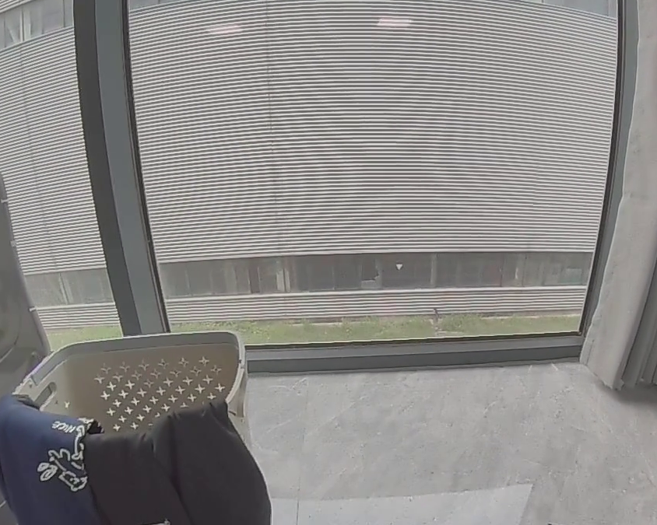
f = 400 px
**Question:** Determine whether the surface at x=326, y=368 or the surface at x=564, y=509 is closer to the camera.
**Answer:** The surface at x=564, y=509

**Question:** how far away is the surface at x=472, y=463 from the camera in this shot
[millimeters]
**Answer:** About 802 mm

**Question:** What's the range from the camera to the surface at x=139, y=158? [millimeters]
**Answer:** About 1119 mm

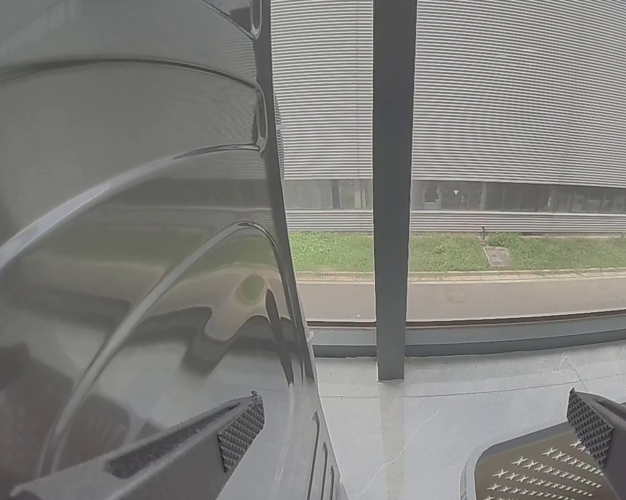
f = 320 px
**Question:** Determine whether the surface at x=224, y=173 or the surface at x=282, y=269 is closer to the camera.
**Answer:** The surface at x=224, y=173

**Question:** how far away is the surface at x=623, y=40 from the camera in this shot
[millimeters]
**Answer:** About 407 mm

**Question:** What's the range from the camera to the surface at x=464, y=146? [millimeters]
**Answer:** About 622 mm

